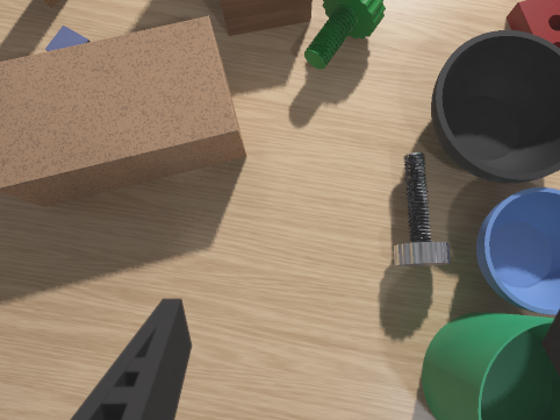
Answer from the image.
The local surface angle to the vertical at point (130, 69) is 90°.
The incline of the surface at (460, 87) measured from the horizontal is 45°.
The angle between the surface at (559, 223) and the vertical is 29°.
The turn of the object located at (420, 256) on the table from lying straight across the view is 89°.
